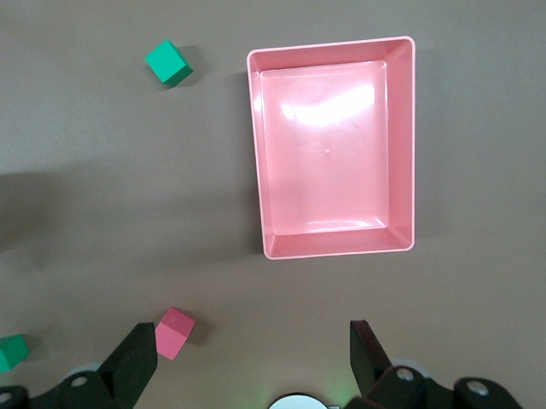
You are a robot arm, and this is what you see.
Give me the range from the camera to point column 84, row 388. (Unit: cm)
Depth: 10.0 cm.
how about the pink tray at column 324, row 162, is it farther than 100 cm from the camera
no
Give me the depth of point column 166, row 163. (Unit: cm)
The camera is 61.5 cm from point column 166, row 163.
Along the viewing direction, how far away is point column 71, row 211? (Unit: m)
The depth is 0.644 m.
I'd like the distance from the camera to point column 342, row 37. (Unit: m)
Maybe 0.554 m.
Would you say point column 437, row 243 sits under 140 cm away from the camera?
yes
